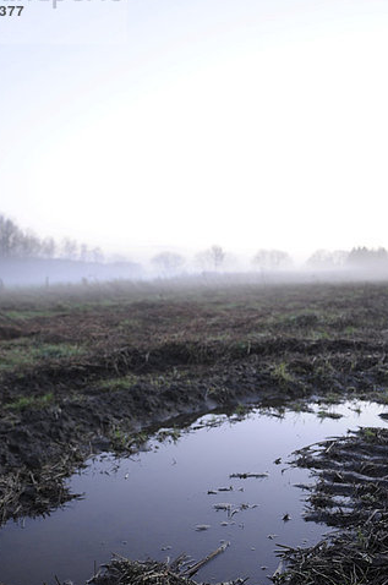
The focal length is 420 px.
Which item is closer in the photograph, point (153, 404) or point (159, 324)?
point (153, 404)

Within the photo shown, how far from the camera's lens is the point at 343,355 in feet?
31.4

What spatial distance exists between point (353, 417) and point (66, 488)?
14.0 ft

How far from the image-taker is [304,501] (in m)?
4.12

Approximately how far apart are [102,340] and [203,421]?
679 centimetres

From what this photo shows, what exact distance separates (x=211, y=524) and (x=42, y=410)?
365 centimetres

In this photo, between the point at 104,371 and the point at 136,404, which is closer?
the point at 136,404

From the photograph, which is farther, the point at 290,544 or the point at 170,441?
the point at 170,441

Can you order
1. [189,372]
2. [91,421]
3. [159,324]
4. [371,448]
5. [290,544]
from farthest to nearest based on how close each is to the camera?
[159,324] > [189,372] > [91,421] > [371,448] > [290,544]

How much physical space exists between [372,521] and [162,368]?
6431mm

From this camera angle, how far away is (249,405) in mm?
7357

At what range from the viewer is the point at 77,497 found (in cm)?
443

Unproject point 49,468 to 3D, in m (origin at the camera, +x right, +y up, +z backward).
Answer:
(-1.76, -2.15, -5.01)

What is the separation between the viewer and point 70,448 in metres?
5.55

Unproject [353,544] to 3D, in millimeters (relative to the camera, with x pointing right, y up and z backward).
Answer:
(1228, -1945, -3178)

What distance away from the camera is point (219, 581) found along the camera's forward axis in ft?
10.1

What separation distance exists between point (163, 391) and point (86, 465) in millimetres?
2594

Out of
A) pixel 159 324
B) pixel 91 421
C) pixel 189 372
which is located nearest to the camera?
pixel 91 421

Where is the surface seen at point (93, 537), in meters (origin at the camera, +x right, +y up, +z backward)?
(-0.92, -2.24, -3.72)

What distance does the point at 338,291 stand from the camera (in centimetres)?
3099

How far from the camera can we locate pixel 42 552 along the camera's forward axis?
3.54 meters

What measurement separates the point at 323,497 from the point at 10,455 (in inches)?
148

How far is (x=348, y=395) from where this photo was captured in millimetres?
7526
